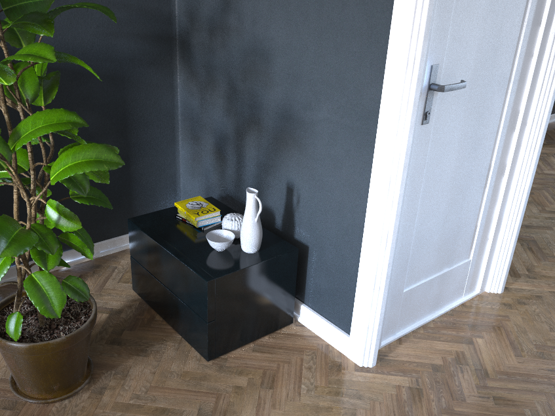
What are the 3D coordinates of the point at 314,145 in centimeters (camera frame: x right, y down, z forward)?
(15, -25, 231)

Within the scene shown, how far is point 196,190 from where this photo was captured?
123 inches

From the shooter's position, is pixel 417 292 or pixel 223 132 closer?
pixel 417 292

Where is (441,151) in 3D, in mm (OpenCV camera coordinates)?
(628, -218, 2266)

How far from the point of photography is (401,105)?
1.91 meters

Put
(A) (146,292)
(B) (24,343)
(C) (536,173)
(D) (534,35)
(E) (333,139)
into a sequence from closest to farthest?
(B) (24,343) → (E) (333,139) → (D) (534,35) → (A) (146,292) → (C) (536,173)

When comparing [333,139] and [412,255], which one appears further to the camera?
[412,255]

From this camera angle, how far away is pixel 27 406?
80.4 inches

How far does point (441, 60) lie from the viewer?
2047 millimetres

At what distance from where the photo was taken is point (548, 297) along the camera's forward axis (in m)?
2.91

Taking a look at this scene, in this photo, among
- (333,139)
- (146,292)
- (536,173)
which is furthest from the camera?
(536,173)

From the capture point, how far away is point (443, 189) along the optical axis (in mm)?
2376

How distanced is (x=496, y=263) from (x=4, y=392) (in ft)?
7.36

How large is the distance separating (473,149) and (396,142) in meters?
0.61

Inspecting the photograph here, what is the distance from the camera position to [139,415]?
204 cm

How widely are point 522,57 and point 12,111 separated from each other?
7.05 feet

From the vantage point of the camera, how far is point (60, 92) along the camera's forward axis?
2621 millimetres

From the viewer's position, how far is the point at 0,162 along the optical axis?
163cm

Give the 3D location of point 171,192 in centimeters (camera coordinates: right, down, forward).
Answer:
(-59, -8, 321)

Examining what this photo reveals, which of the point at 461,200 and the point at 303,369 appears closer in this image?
the point at 303,369

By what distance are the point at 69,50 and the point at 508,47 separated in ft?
6.04

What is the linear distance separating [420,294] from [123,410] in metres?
1.33

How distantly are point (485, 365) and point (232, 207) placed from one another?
1350 millimetres
